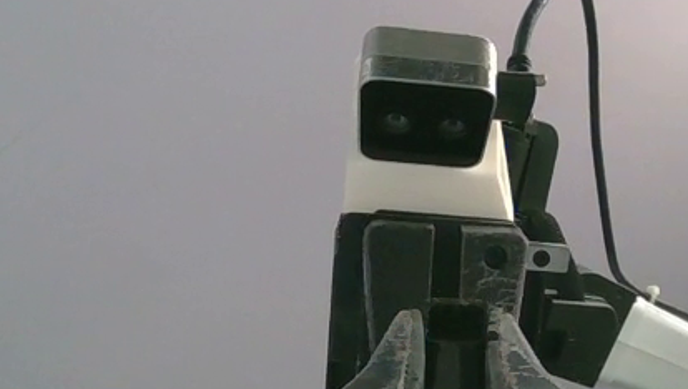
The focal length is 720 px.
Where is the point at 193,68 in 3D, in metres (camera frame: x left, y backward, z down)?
(0.146, -0.760, -0.124)

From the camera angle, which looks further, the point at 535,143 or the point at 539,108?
the point at 539,108

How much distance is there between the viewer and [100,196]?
771 mm

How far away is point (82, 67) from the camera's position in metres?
0.76

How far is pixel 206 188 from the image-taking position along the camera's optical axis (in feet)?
2.52

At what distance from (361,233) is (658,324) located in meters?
0.24

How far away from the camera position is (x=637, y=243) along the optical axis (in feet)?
2.49

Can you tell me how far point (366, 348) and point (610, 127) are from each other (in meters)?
0.60

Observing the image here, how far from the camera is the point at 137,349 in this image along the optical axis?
0.78m

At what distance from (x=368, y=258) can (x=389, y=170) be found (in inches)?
1.39

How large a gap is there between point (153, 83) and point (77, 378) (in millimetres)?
314

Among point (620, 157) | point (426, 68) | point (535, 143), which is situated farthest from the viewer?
point (620, 157)

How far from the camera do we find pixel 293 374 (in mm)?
777

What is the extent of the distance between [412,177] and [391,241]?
3.0cm

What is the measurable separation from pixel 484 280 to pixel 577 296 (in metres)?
0.13

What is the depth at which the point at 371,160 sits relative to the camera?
9.59 inches

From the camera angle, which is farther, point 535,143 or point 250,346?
point 250,346

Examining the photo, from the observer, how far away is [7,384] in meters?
0.79

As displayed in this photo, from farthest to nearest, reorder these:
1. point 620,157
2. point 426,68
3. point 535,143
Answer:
point 620,157, point 535,143, point 426,68

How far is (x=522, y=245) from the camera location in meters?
0.22

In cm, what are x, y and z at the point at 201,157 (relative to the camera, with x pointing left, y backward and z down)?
(14.0, -76.6, -3.7)

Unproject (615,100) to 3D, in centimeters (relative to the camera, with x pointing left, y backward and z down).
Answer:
(-29.6, -75.0, -10.4)
